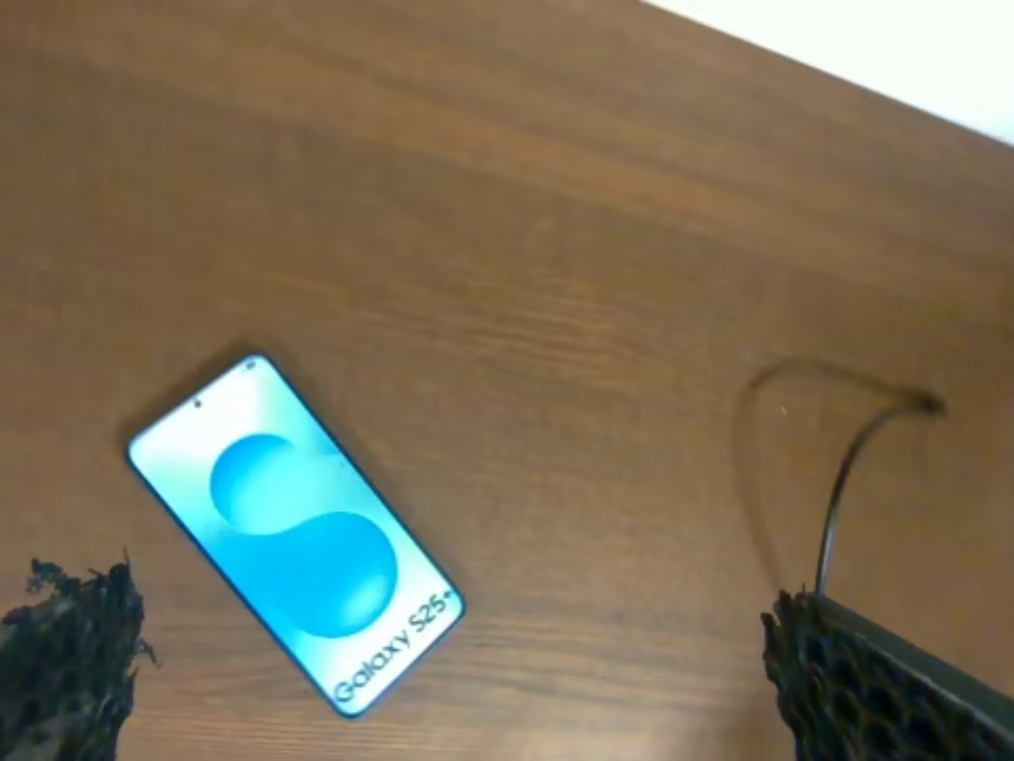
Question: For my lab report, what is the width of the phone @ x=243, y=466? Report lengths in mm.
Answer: 74 mm

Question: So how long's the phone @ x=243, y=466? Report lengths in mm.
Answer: 157 mm

